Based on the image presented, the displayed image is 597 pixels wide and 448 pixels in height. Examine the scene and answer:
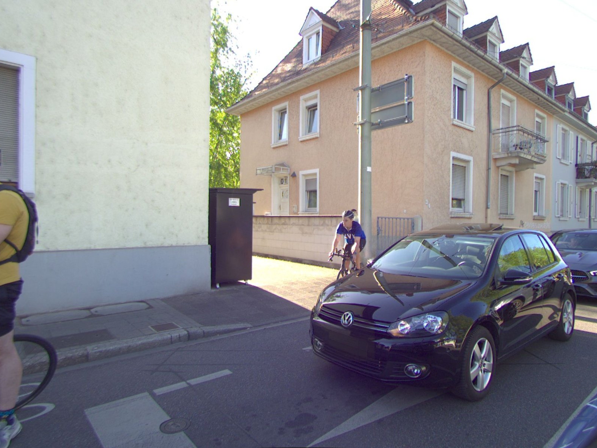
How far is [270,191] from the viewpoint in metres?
18.8

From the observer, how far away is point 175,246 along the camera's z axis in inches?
266

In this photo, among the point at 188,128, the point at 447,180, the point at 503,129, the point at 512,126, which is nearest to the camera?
the point at 188,128

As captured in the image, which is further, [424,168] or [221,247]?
[424,168]

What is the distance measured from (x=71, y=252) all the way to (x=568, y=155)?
26.2 metres

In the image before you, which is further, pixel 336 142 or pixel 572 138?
pixel 572 138

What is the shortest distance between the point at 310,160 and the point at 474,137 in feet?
21.7

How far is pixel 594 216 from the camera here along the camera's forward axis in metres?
25.5

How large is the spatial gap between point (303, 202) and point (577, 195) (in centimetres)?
1846

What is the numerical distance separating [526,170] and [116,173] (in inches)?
710

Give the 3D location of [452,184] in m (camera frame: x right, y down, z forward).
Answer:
(5.47, -1.35, 13.15)

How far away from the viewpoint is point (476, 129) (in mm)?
14235

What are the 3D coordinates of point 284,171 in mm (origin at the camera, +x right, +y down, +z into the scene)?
(-679, -2422, 17953)

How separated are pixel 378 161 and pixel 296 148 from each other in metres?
4.80

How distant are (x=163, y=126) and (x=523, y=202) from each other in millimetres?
16940

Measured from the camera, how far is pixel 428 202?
1225cm

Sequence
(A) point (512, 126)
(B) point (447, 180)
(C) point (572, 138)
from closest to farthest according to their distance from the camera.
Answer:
(B) point (447, 180), (A) point (512, 126), (C) point (572, 138)

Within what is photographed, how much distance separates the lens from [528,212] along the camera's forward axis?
17880mm

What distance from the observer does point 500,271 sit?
4.35m

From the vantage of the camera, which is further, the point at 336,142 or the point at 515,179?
the point at 515,179

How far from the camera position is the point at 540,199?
19648mm

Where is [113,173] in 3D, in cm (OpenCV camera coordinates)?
(-306, -80, 615)

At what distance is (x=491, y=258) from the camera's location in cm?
374
